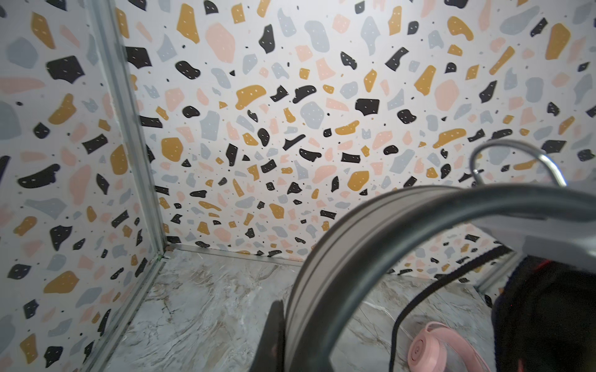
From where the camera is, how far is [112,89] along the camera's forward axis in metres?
0.43

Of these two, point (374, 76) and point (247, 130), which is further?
point (247, 130)

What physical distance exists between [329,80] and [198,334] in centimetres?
63.9

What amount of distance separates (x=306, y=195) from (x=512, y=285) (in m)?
0.53

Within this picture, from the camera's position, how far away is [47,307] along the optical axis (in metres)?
0.38

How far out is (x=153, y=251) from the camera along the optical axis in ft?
2.24

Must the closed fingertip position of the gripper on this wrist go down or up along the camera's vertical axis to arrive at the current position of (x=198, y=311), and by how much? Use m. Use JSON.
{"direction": "down", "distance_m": 0.235}

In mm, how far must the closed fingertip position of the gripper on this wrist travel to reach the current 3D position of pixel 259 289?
589

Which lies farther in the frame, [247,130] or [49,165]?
[247,130]

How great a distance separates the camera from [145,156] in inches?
20.83

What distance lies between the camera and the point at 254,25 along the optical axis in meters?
0.40

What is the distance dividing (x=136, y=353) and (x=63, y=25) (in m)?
0.60

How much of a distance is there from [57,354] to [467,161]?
1009 millimetres

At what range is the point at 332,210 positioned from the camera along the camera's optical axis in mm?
647

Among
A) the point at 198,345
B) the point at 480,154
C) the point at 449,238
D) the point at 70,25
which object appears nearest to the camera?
the point at 70,25

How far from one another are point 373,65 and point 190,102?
409 millimetres

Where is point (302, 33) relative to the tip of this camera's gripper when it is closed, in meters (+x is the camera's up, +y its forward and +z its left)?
(0.349, 0.315, -0.018)

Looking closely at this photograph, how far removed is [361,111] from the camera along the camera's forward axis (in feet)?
1.60

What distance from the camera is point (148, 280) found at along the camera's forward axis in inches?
23.78

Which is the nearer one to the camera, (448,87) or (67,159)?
(67,159)

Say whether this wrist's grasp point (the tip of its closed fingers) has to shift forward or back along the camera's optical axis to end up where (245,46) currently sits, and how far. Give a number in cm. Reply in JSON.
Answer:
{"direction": "forward", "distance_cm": 32.4}

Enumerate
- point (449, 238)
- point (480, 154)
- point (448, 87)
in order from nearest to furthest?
point (448, 87) → point (480, 154) → point (449, 238)

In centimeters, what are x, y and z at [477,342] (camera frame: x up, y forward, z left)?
(-41.9, 63.9, -56.6)

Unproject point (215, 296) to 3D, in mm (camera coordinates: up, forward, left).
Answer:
(-267, 593, 222)

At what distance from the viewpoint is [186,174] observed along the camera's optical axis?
0.57 metres

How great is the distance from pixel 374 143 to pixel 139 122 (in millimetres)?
569

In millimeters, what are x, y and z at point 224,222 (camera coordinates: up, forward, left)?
(-79, 667, 222)
